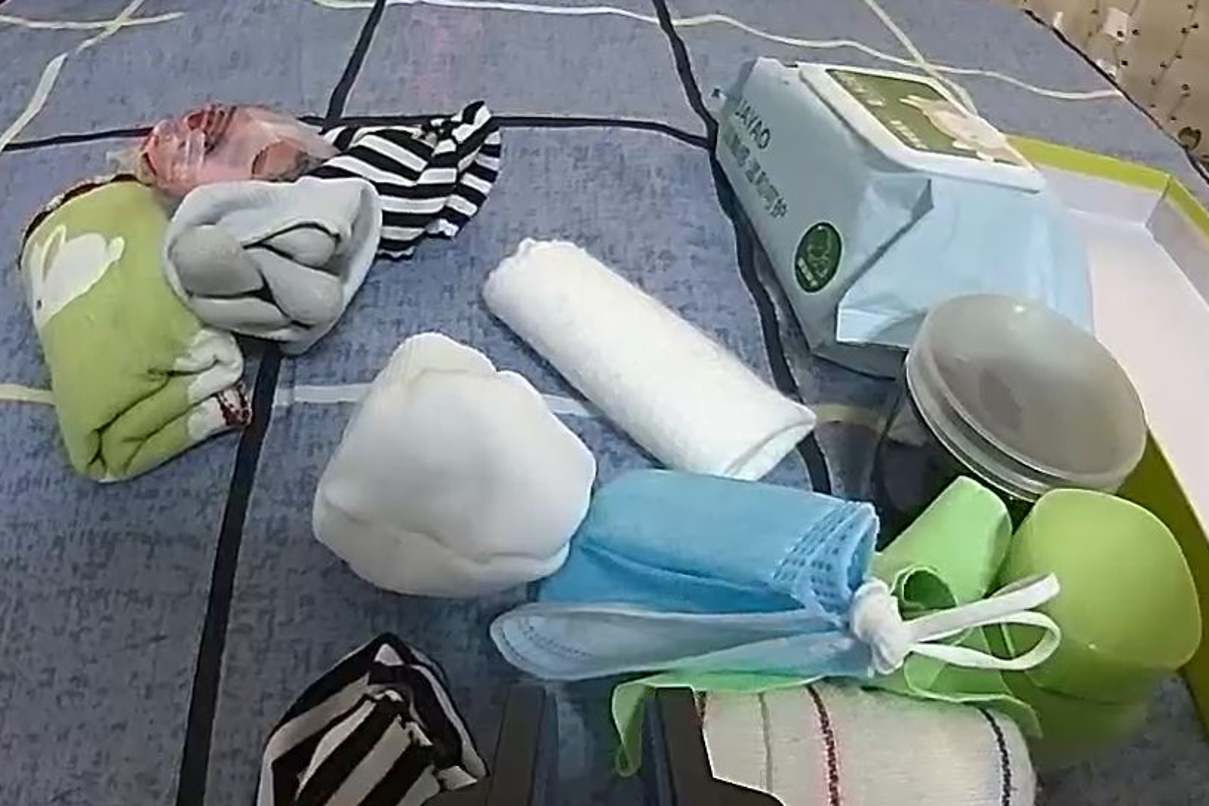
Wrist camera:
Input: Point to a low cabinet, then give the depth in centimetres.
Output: can't see any low cabinet
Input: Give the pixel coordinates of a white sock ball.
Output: 449,477
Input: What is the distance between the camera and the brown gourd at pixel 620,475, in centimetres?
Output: no brown gourd visible
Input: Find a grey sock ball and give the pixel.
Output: 271,255
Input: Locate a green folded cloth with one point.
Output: 116,344
